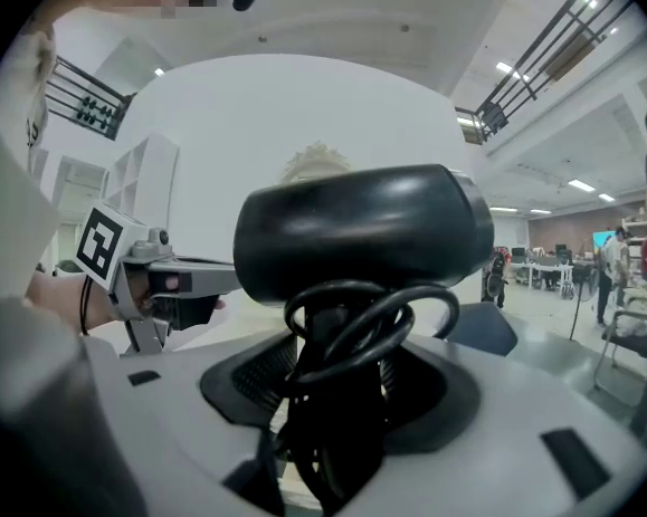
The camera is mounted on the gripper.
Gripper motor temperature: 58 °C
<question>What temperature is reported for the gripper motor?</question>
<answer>The reported gripper motor temperature is 58 °C.</answer>
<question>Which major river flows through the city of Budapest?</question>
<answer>The Danube flows through Budapest.</answer>
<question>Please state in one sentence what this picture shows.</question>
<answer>The picture shows a close view of a glossy black appliance with a looped cable, set against a large, bright workspace.</answer>
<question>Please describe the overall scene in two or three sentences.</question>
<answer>A black, rounded appliance with a coiled black cable is prominent in the foreground, close to the camera. To the left, an arm extends beside a device bearing a black-and-white square marker. Behind them is a spacious white-walled room with upper-level railings, ceiling lights, desks and a person standing on the right.</answer>
<question>hey which is further back, the hair dryer located at (361, 230) or point (230, 231)</question>
<answer>point (230, 231)</answer>
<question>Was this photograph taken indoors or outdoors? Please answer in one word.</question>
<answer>Indoors</answer>
<question>distance camera point (403, 137)
Answer in mm. Just the number.</question>
<answer>655</answer>
